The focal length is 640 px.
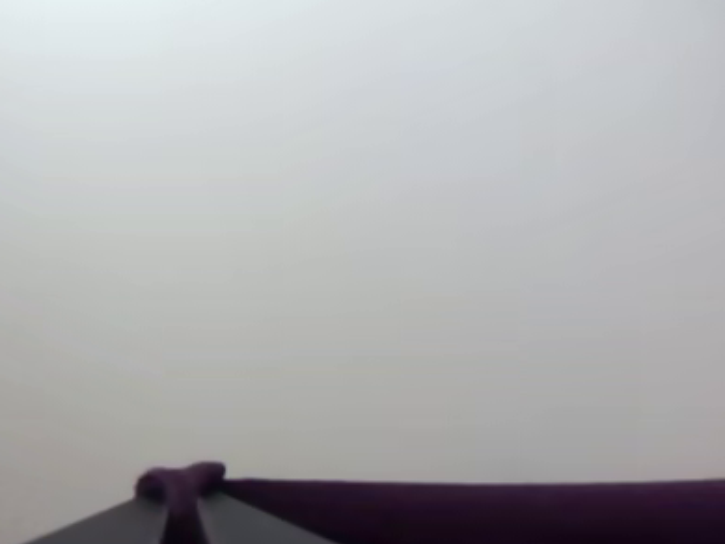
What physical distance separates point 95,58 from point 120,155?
0.473ft

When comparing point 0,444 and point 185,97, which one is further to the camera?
point 185,97

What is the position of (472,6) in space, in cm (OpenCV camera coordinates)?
(15.9, -34.0, 78.2)

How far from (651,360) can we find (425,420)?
11.41 inches

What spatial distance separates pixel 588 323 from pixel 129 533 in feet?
2.303

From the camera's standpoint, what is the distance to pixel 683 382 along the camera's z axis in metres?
0.708

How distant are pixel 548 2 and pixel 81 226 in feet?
2.196

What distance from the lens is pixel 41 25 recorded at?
72.9 cm

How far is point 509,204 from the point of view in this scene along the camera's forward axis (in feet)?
2.384

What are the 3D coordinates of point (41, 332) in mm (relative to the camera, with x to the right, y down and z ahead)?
(-353, 65, 647)

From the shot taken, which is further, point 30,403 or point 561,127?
point 561,127

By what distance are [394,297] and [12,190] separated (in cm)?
46.1

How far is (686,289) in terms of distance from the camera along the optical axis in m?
0.730

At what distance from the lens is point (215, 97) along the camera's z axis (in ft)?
2.368

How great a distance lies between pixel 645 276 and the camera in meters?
0.729

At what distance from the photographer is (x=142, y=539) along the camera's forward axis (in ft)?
0.226

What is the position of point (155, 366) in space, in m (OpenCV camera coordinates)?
(-0.218, 0.100, 0.652)

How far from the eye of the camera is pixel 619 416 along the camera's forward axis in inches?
27.27

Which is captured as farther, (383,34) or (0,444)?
(383,34)

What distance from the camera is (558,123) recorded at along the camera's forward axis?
2.481ft

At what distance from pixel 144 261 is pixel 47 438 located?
0.226 meters
